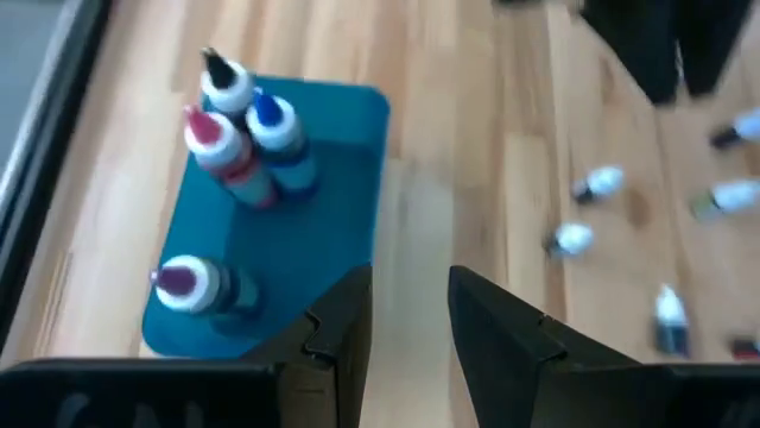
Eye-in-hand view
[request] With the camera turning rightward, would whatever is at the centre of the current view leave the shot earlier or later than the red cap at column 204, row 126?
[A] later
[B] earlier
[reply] A
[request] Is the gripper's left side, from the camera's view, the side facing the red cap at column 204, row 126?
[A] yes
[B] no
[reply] A
